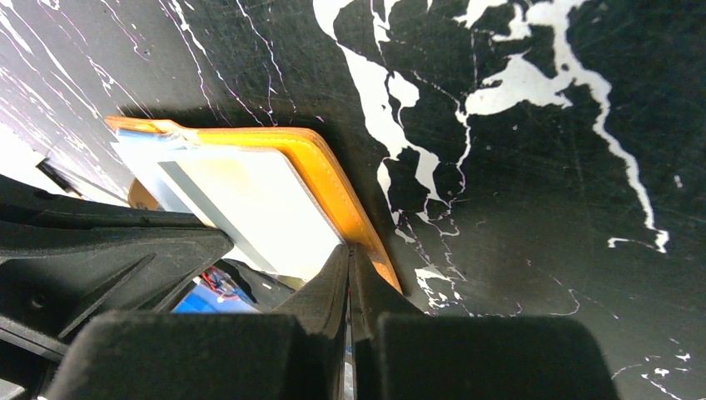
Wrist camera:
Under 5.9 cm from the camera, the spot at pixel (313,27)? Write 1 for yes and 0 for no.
0

